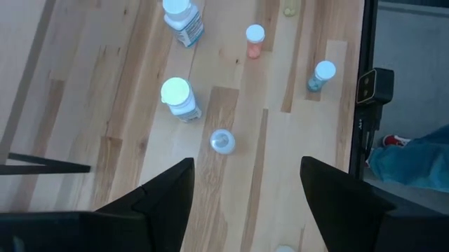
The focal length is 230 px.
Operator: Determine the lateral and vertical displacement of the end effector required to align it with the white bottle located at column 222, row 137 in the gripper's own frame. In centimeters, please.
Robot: Shift 1.7 cm left and 6.2 cm down.
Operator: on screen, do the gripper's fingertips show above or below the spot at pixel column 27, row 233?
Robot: In the image, the gripper's fingertips are above the spot at pixel column 27, row 233.
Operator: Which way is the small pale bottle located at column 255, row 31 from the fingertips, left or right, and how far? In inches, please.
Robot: That's 1.2 in right.
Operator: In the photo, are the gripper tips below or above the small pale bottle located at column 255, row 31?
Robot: The gripper tips appear below the small pale bottle located at column 255, row 31 in the photo.
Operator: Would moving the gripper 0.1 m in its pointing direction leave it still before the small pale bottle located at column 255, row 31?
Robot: yep
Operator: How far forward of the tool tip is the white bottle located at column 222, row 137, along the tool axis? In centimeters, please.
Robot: Around 19.1 cm forward.
